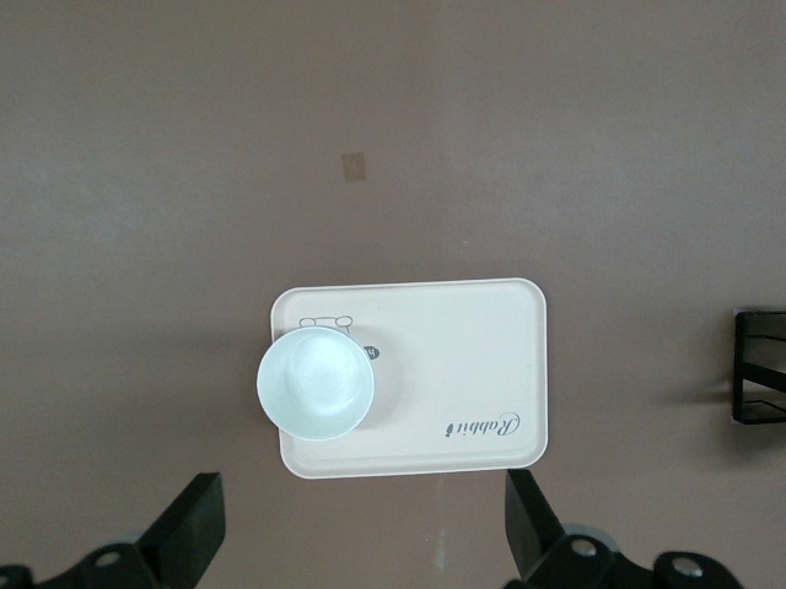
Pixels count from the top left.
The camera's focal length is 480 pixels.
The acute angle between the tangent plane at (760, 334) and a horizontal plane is 2 degrees.
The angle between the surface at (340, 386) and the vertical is 85 degrees.
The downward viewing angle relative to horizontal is 85 degrees.
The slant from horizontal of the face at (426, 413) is 0 degrees.
